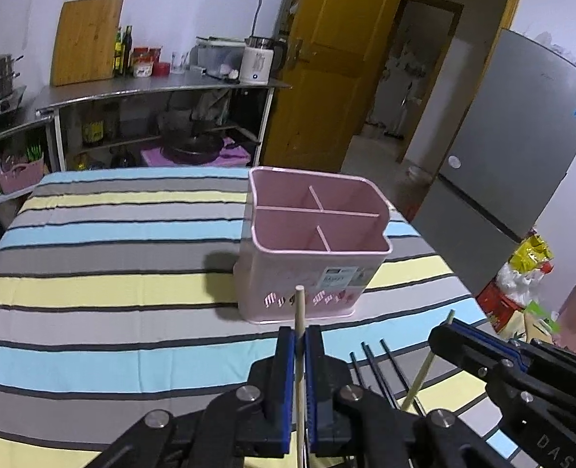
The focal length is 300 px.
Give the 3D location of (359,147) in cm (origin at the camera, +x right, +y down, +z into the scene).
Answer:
(76.9, -94.7, 306.6)

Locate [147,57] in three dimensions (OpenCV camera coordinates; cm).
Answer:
(-69.8, -89.3, 115.7)

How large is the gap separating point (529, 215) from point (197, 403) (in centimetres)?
126.0

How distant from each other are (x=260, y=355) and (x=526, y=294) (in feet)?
4.670

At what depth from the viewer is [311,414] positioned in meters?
0.070

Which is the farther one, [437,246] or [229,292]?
[437,246]

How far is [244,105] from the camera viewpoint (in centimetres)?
161.8

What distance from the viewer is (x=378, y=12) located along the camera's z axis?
1.470 meters

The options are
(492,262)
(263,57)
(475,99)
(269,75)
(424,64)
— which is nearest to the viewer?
(475,99)

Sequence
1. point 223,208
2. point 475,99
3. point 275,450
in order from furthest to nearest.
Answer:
point 475,99 → point 223,208 → point 275,450

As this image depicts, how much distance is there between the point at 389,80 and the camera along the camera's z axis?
3.329 meters

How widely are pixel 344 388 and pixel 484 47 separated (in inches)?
124.95

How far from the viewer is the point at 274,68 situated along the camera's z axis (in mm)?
1306

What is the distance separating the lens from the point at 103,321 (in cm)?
26.3

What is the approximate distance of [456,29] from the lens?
6.742 feet

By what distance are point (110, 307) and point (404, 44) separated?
4.135 m

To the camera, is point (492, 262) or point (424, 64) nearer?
point (492, 262)

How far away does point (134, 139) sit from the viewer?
51.15 inches

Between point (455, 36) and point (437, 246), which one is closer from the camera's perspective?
point (437, 246)

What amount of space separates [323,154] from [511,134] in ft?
4.595

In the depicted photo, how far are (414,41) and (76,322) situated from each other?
4253 millimetres

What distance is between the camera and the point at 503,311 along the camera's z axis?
3.752 feet

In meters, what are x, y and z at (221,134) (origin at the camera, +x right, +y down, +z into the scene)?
(-0.383, -0.580, 1.620)
